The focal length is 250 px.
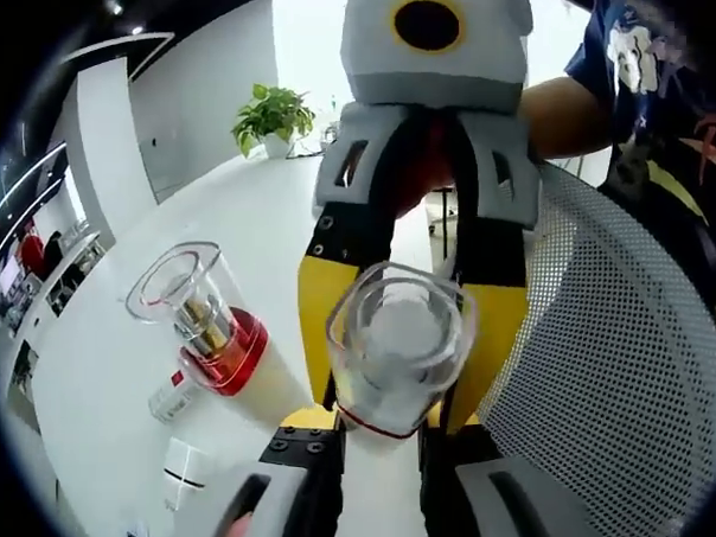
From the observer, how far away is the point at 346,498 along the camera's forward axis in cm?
12.2

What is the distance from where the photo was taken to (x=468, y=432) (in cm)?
6.7

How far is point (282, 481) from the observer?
4.6 centimetres

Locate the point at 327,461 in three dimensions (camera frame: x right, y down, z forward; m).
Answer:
(-0.011, 0.060, 0.061)

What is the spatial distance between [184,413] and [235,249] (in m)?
0.290

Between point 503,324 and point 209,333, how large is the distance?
0.097 meters

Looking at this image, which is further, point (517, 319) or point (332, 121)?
point (332, 121)

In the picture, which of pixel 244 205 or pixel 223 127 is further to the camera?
pixel 223 127

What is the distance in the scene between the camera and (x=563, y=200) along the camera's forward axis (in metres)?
0.140

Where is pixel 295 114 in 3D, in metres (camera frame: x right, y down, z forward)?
(-0.275, -0.663, 0.905)

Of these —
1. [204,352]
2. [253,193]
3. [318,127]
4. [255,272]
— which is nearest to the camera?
[204,352]

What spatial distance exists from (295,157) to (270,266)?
76.3 centimetres

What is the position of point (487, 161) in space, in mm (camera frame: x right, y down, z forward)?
(48, -41, 79)

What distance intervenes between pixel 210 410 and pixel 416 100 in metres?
0.285

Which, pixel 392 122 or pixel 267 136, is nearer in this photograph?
pixel 392 122

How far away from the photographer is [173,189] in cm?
248.4

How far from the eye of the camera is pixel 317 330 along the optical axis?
73mm

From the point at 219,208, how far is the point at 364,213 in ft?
2.199

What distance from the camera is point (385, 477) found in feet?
0.438

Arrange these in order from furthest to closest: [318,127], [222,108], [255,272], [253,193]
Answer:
1. [222,108]
2. [318,127]
3. [253,193]
4. [255,272]

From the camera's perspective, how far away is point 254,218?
50.0cm

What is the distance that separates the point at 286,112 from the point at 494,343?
44.53 inches

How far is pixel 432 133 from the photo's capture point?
0.109m
